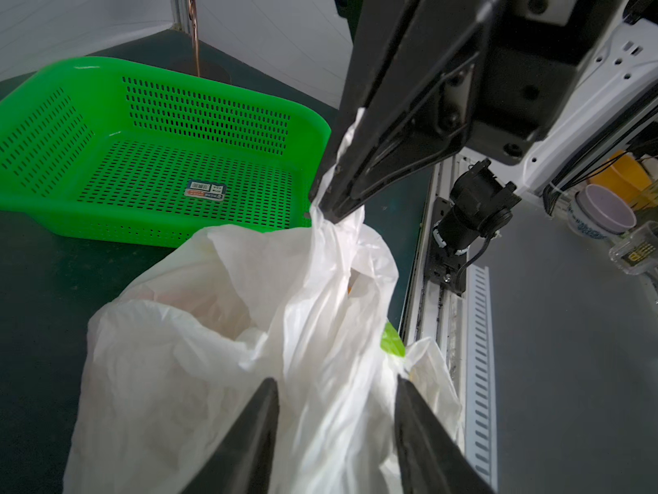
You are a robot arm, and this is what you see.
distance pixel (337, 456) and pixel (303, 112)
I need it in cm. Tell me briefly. Best guess: 44.0cm.
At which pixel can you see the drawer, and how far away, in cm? I don't see the drawer anywhere in the frame.
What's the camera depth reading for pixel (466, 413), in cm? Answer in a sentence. Pixel (466, 413) sits about 34.0cm away.
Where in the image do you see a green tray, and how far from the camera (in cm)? (211, 115), 43.8cm
